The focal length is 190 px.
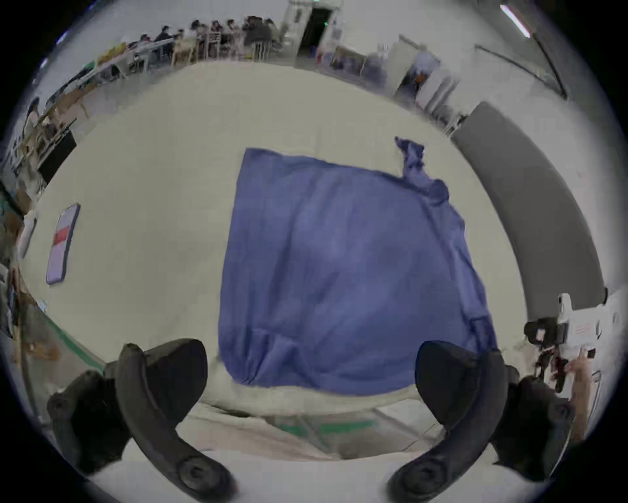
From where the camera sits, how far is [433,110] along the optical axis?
417.5 centimetres

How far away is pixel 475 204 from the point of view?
1.887ft

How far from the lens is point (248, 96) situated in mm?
442

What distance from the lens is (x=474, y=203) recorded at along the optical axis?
576 millimetres
